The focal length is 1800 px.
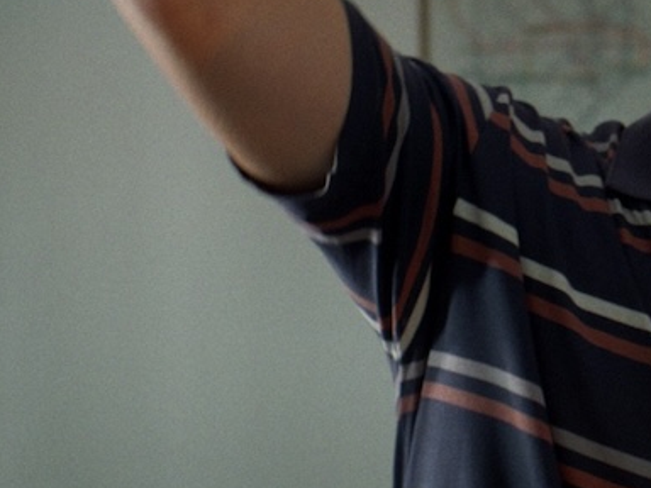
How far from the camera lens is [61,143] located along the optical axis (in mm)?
5661

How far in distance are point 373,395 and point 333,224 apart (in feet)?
12.8

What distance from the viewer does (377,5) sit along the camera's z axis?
5144 mm

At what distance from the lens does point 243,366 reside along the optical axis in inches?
211

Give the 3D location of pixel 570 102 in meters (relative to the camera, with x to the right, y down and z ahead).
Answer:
(0.66, -0.38, 4.84)

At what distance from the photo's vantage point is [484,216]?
132 centimetres

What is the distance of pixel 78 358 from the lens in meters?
5.64

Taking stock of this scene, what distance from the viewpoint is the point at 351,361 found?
5172 millimetres

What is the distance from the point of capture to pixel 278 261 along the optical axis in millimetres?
5299

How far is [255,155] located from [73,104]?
14.9 feet

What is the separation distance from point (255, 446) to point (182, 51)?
430 centimetres

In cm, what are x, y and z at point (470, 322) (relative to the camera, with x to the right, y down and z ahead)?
(11, 6, 132)

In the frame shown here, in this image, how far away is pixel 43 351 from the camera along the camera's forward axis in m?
5.69

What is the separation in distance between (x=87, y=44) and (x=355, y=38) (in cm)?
447

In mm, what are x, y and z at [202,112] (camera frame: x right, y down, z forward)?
(-77, -84, 1165)

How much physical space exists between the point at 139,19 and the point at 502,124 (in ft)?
1.16

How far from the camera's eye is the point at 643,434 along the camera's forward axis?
4.12 ft

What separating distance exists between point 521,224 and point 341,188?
0.17 metres
